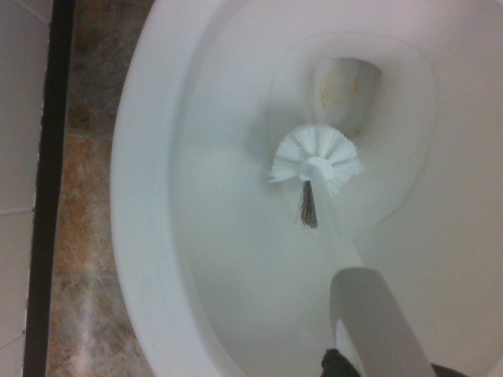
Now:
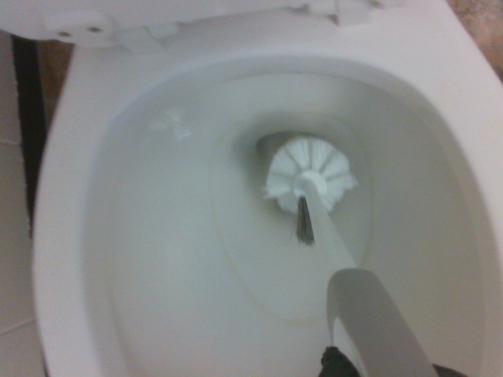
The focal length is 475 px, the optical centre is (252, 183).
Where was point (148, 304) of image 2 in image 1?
[207, 193]
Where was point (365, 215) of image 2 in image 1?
[421, 148]
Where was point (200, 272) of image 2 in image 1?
[251, 176]
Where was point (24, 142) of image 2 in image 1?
[50, 22]
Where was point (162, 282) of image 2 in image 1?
[220, 175]
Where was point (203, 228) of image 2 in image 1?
[259, 133]
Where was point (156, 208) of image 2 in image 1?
[227, 97]
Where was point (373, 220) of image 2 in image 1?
[431, 153]
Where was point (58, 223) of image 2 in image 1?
[159, 74]
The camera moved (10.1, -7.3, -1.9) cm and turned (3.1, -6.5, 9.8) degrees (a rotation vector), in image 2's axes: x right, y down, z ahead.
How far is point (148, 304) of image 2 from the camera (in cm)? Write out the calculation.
Match in image 1: (207, 193)
Lens distortion: small
With the camera's turn undone = (207, 193) rotated by (-3.1, 6.5, -9.8) degrees = (265, 221)
Shift in x = 265 − 148 = 117 px
Pixels from centre = 265 − 252 = 13 px
Depth = (focal length × move right − pixels from centre × move ahead) / shift = (475 × 10.1 − 13 × (-1.9)) / 117 = (4797.5 − (-24.7)) / 117 = 4822.2 / 117 = 41.2 cm
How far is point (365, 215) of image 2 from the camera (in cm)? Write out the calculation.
Match in image 1: (421, 148)
Lens distortion: small
With the camera's turn undone = (421, 148) rotated by (-3.1, 6.5, -9.8) degrees = (477, 138)
Shift in x = 477 − 365 = 112 px
Pixels from centre = 477 − 252 = 225 px
Depth = (focal length × move right − pixels from centre × move ahead) / shift = (475 × 10.1 − 225 × (-1.9)) / 112 = (4797.5 − (-427.5)) / 112 = 5225 / 112 = 46.7 cm
